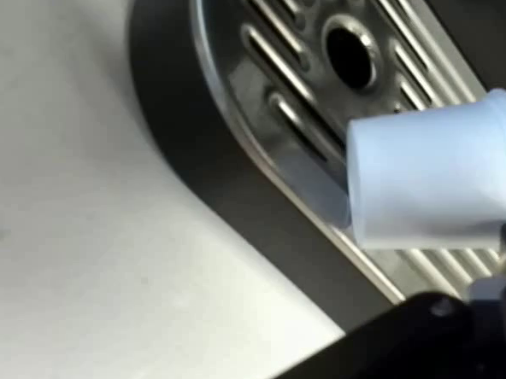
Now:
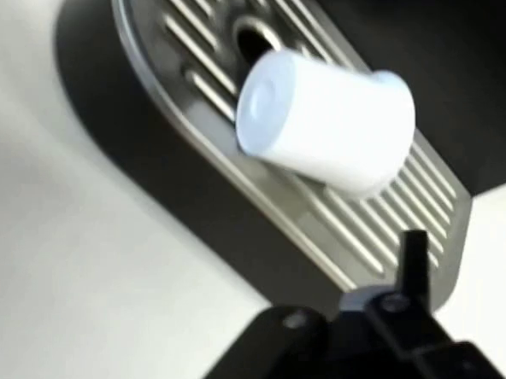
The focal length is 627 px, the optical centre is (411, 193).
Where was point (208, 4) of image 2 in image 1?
[296, 2]
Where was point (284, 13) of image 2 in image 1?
[378, 3]
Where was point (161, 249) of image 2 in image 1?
[231, 279]
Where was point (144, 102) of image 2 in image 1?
[220, 131]
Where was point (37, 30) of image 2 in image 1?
[104, 27]
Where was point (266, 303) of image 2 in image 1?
[338, 329]
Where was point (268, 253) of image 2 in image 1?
[346, 290]
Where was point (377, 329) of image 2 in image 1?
on the gripper
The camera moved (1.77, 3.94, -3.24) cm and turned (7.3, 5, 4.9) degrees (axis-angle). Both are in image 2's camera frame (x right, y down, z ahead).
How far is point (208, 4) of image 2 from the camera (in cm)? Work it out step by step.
In image 1: (296, 2)
Lens distortion: small
Corrected for the turn = (296, 2) rotated by (-7.3, -5, -4.9) degrees = (230, 96)
Parallax in y = 96 - 4 = 92 px
Pixels from centre = 96 - 193 = -97 px
Depth = (focal length · move down - pixels from centre · move ahead) / parallax = (627 · 3.94 - (-97) · (-3.24)) / 92 = (2470.38 - 314.28) / 92 = 2156.1 / 92 = 23.4 cm
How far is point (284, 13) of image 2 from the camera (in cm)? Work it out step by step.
In image 1: (378, 3)
Lens distortion: small
Corrected for the turn = (378, 3) rotated by (-7.3, -5, -4.9) degrees = (312, 92)
Parallax in y = 92 - 13 = 79 px
Pixels from centre = 92 - 193 = -101 px
Depth = (focal length · move down - pixels from centre · move ahead) / parallax = (627 · 3.94 - (-101) · (-3.24)) / 79 = (2470.38 - 327.24) / 79 = 2143.14 / 79 = 27.1 cm
